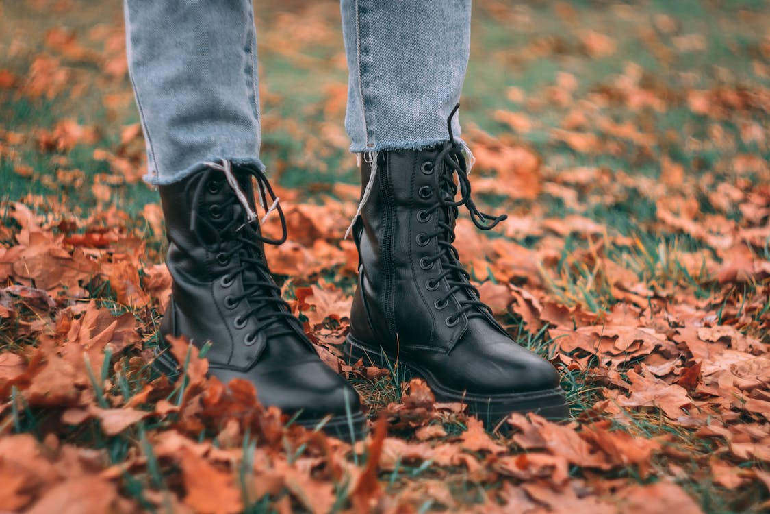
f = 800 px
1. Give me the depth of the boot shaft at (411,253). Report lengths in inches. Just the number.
31.2
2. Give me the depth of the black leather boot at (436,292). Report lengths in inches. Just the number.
30.9
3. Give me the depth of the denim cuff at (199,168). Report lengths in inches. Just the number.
28.5
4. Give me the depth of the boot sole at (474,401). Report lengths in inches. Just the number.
29.3
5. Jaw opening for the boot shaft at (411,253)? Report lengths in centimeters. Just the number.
9.5
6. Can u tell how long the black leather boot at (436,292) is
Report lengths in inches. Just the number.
11.3
